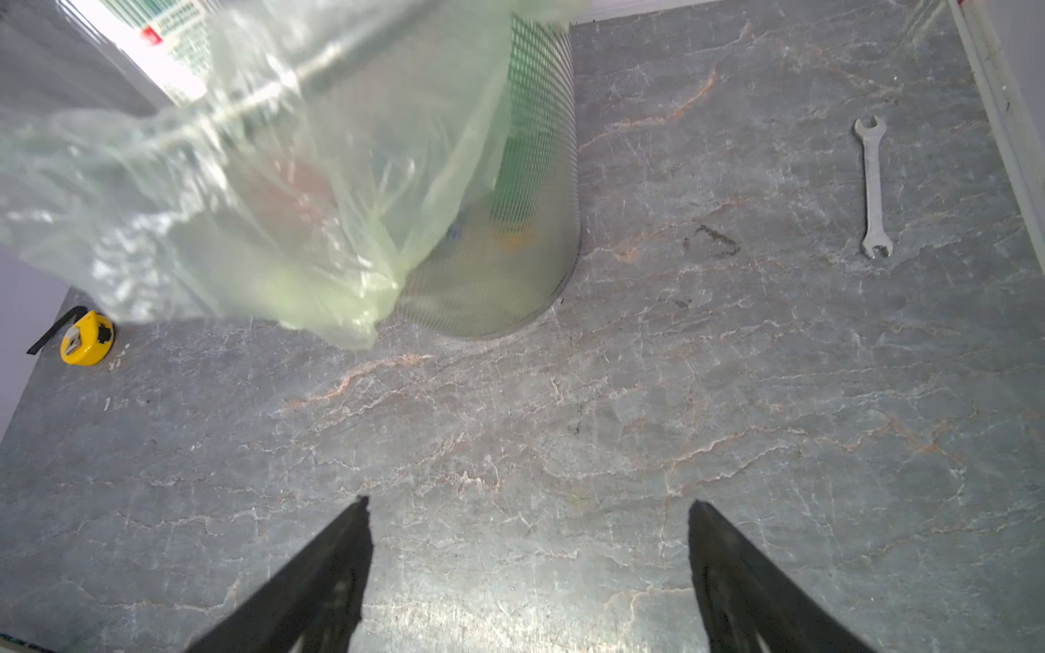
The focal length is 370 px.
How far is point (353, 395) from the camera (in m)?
0.38
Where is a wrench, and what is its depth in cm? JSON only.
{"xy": [876, 243], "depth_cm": 31.1}
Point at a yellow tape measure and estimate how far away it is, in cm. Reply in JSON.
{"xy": [96, 341], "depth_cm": 46.4}
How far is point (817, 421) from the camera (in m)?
0.29
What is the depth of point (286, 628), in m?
0.06
